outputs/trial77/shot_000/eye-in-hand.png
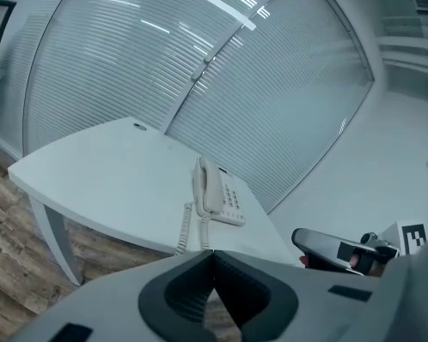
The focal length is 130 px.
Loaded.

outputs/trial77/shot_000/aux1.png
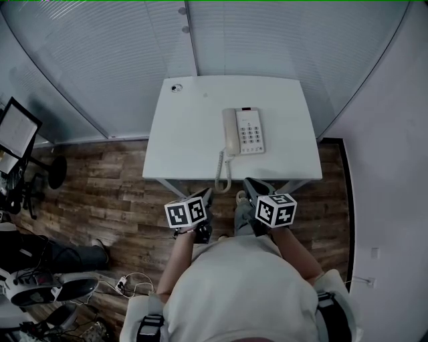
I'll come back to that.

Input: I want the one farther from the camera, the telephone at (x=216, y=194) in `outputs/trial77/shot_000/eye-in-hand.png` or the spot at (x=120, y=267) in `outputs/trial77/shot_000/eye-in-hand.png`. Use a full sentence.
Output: Checking the telephone at (x=216, y=194) in `outputs/trial77/shot_000/eye-in-hand.png` against the spot at (x=120, y=267) in `outputs/trial77/shot_000/eye-in-hand.png`, the farther from the camera turns out to be the spot at (x=120, y=267) in `outputs/trial77/shot_000/eye-in-hand.png`.
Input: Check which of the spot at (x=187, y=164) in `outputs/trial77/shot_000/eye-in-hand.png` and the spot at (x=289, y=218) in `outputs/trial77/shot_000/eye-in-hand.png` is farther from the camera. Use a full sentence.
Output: Between the spot at (x=289, y=218) in `outputs/trial77/shot_000/eye-in-hand.png` and the spot at (x=187, y=164) in `outputs/trial77/shot_000/eye-in-hand.png`, the one that lies farther from the camera is the spot at (x=289, y=218) in `outputs/trial77/shot_000/eye-in-hand.png`.
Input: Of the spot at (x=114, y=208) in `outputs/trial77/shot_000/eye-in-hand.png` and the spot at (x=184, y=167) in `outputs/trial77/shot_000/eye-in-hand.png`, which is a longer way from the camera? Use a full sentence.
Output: Of the spot at (x=114, y=208) in `outputs/trial77/shot_000/eye-in-hand.png` and the spot at (x=184, y=167) in `outputs/trial77/shot_000/eye-in-hand.png`, the one farther from the camera is the spot at (x=184, y=167) in `outputs/trial77/shot_000/eye-in-hand.png`.
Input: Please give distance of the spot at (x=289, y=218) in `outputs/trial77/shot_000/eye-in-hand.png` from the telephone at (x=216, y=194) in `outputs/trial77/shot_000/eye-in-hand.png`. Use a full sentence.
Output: The direct distance between the spot at (x=289, y=218) in `outputs/trial77/shot_000/eye-in-hand.png` and the telephone at (x=216, y=194) in `outputs/trial77/shot_000/eye-in-hand.png` works out to 93.0cm.
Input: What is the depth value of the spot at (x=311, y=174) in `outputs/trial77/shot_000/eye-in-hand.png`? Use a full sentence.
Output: The depth of the spot at (x=311, y=174) in `outputs/trial77/shot_000/eye-in-hand.png` is 93.0cm.
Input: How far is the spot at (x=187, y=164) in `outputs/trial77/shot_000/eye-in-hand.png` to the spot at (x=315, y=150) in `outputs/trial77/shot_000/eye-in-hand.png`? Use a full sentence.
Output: The spot at (x=187, y=164) in `outputs/trial77/shot_000/eye-in-hand.png` and the spot at (x=315, y=150) in `outputs/trial77/shot_000/eye-in-hand.png` sit about 97.4cm from each other.
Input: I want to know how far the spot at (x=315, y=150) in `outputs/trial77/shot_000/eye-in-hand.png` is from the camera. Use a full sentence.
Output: The spot at (x=315, y=150) in `outputs/trial77/shot_000/eye-in-hand.png` sits 87.4cm from the camera.
